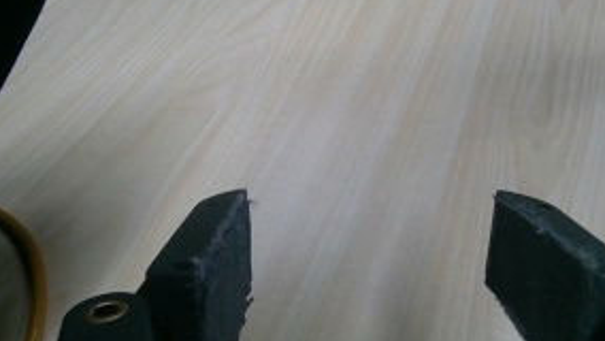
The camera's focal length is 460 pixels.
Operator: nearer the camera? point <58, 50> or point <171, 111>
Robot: point <171, 111>
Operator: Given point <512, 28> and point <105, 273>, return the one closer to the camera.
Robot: point <105, 273>
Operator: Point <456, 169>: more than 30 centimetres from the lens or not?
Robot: no
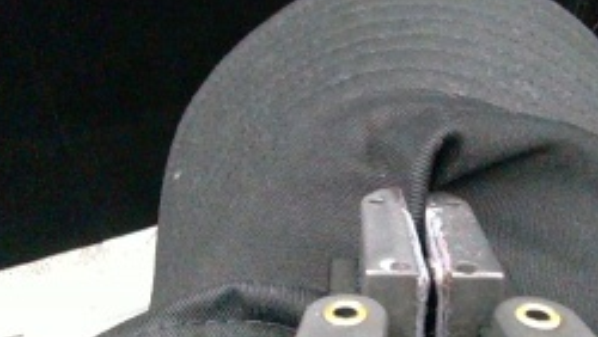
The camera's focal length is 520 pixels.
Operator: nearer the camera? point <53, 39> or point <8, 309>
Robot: point <53, 39>
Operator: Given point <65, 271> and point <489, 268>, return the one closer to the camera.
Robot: point <489, 268>
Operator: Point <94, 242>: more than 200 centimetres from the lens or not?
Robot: no
